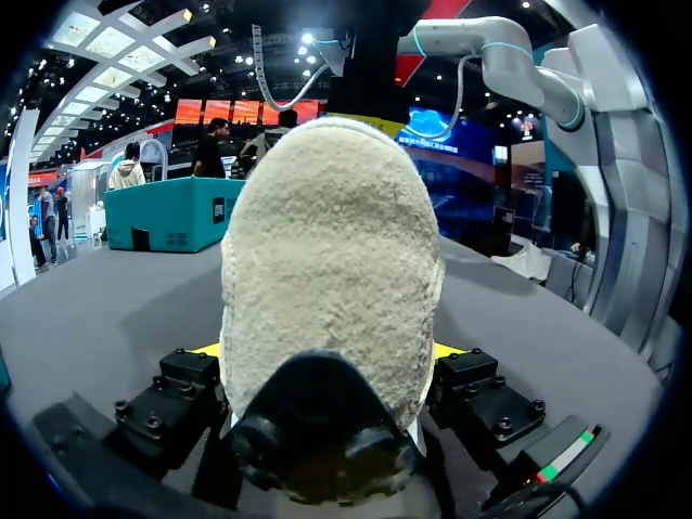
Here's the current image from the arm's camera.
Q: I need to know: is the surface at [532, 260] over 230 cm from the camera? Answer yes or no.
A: No
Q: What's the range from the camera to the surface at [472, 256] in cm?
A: 45.8
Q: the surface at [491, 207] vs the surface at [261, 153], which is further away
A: surface at [491, 207]
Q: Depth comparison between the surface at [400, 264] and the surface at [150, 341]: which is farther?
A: surface at [150, 341]
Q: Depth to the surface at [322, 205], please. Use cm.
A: 6.2
